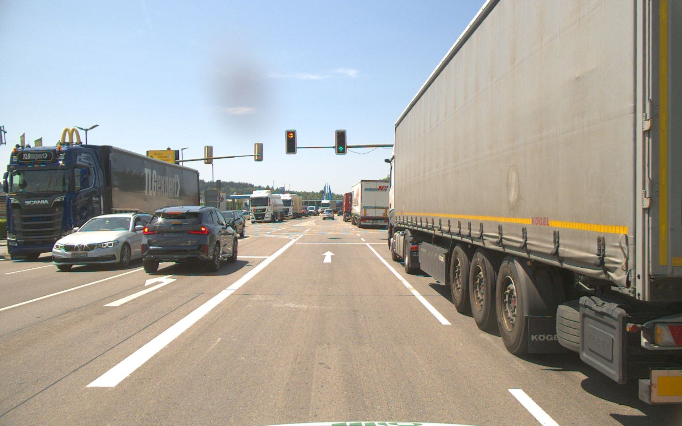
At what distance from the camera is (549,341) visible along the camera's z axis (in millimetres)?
5344

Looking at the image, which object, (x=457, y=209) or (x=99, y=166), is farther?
(x=99, y=166)

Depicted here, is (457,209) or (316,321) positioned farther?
(457,209)

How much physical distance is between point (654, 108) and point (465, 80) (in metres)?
5.01

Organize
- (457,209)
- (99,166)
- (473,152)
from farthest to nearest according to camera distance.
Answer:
(99,166)
(457,209)
(473,152)

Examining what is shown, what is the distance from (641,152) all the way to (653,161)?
15 cm

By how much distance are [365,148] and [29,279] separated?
22.0 metres

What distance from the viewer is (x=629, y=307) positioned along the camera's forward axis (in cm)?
384

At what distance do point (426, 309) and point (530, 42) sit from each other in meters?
4.81

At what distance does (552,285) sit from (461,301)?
346cm

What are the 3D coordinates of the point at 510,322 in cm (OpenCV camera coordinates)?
(191, 126, 667)

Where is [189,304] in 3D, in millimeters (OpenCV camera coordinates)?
(-2600, 1497, 9511)

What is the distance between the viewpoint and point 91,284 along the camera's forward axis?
12.3 metres

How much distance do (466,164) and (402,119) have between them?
719 centimetres

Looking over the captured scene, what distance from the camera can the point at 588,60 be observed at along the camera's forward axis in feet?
14.0

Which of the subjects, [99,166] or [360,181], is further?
[360,181]

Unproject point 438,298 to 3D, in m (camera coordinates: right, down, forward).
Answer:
(1.67, 1.54, 10.39)

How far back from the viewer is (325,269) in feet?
51.2

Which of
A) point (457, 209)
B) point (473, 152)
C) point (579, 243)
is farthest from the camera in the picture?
point (457, 209)

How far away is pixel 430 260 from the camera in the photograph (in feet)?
37.3

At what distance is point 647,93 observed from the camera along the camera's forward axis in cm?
358

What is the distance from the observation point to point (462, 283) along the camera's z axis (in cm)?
877

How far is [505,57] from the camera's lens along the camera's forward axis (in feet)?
20.9
